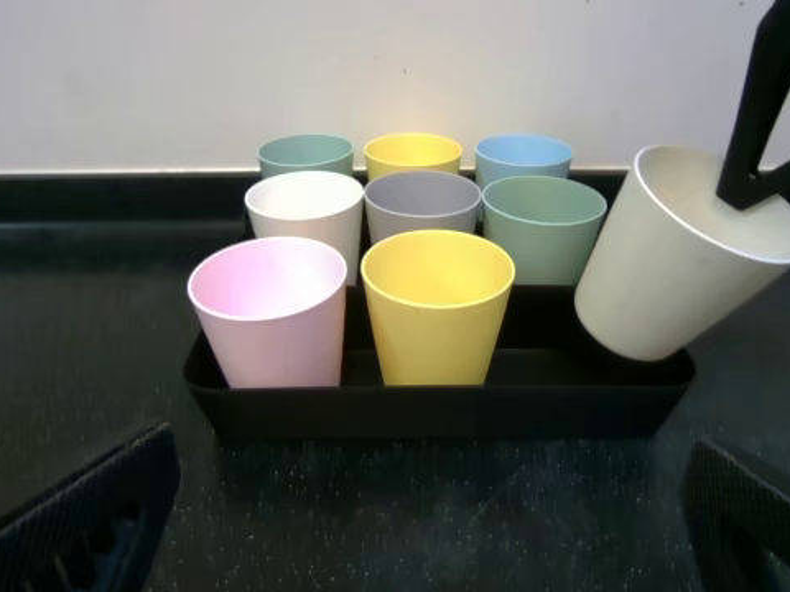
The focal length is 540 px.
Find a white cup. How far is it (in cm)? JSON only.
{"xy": [688, 254], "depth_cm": 20.6}
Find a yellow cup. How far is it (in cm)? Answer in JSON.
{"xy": [436, 272], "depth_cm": 29.7}
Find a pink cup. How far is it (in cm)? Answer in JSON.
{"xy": [265, 288], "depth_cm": 29.2}
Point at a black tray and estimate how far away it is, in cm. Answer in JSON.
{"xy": [565, 392], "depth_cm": 25.6}
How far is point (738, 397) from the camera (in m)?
0.310
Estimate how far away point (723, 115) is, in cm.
45.0
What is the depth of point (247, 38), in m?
0.419
